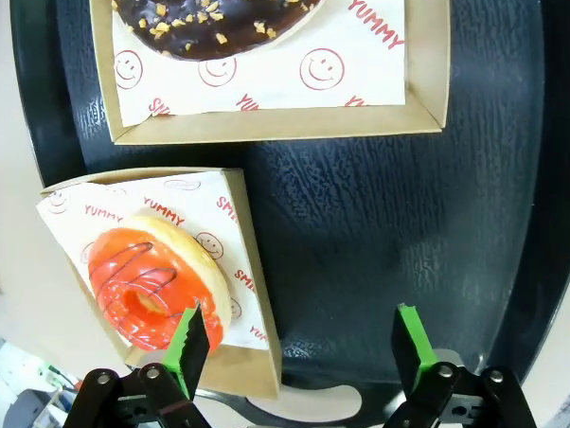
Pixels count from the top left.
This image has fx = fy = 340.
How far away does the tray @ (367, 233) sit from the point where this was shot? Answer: 16.1 cm
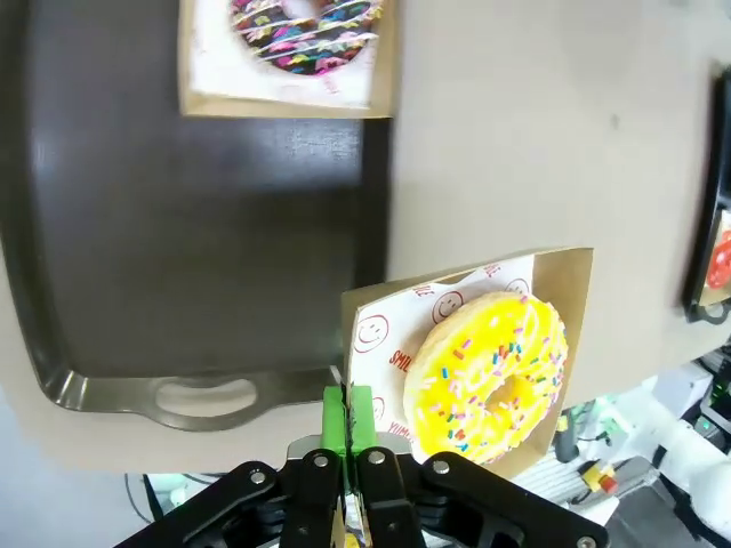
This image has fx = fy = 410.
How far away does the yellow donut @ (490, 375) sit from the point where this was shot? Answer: 17.3 cm
